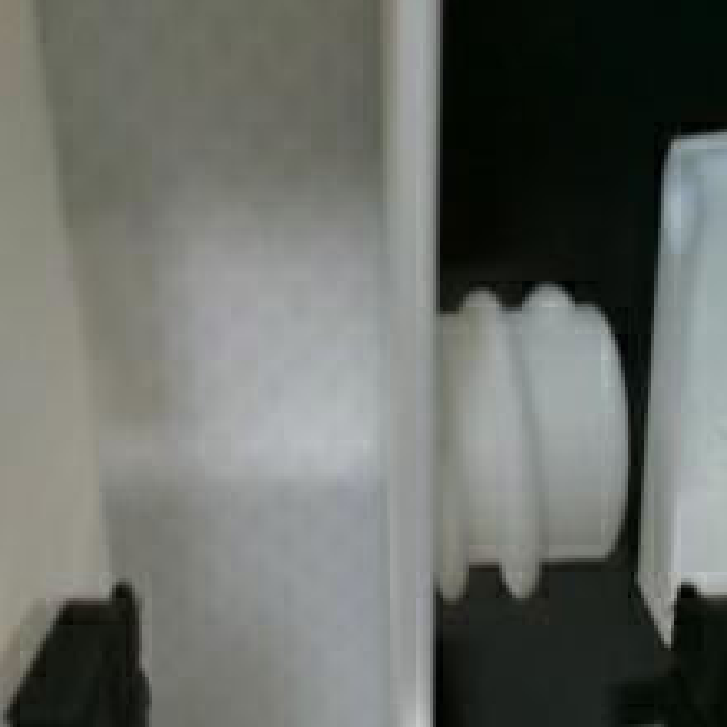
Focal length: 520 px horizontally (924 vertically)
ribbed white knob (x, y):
(530, 441)
